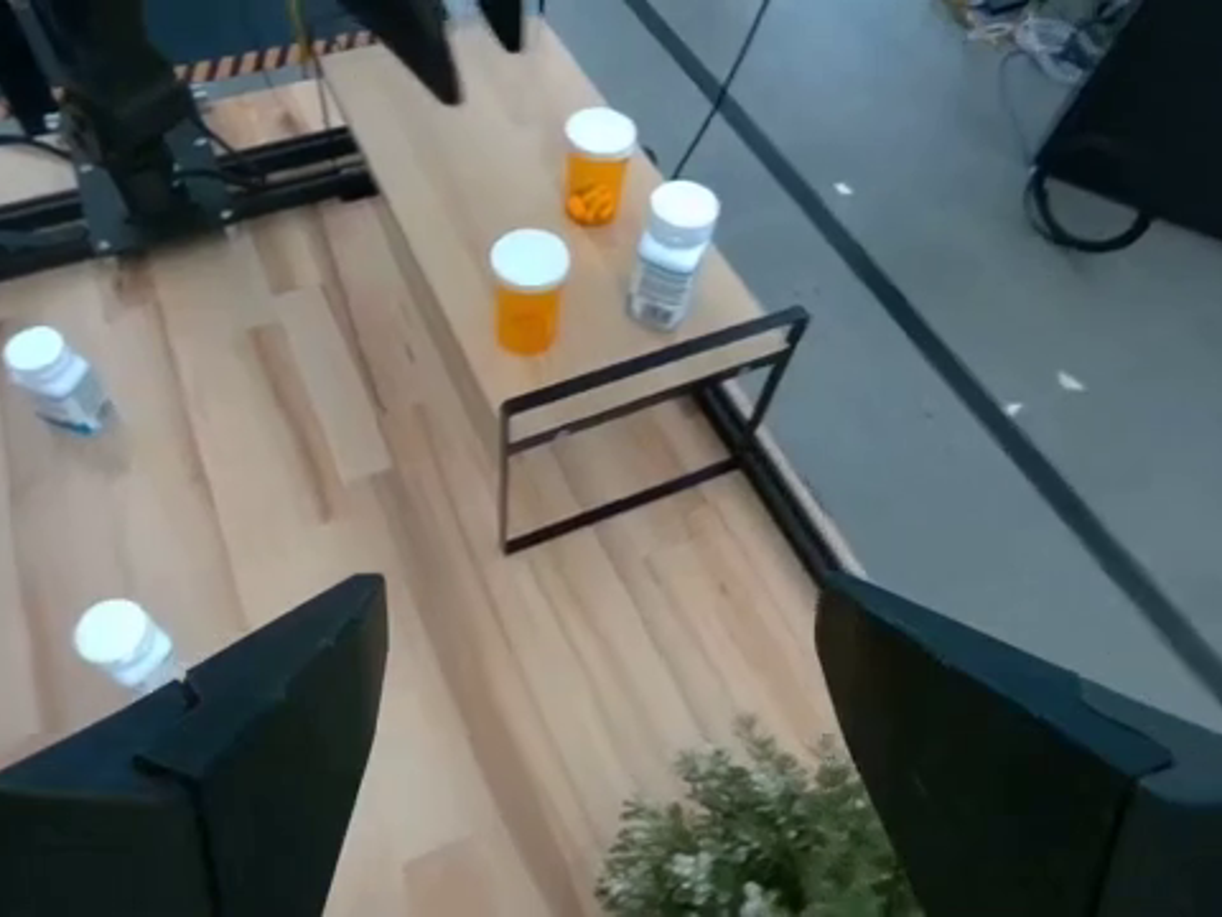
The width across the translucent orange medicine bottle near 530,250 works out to 36 millimeters.
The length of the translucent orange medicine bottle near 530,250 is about 74 millimeters.
